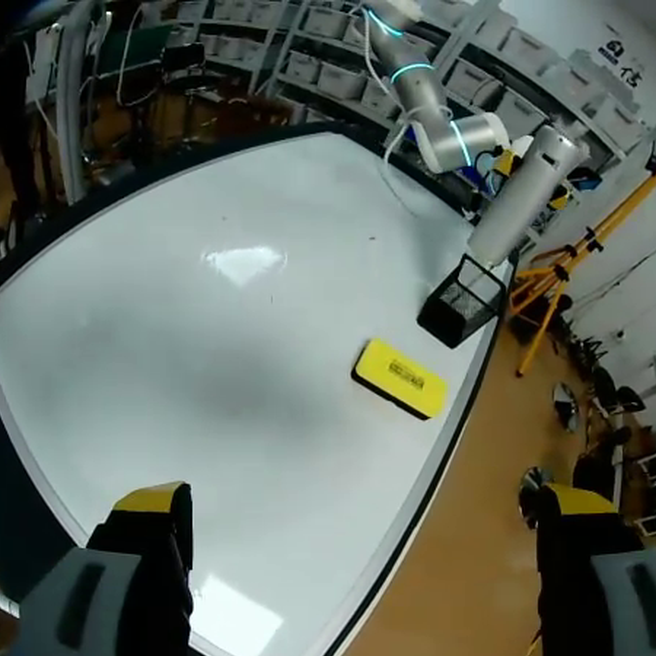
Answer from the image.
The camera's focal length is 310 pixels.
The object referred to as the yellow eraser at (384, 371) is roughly 11.1 cm long.
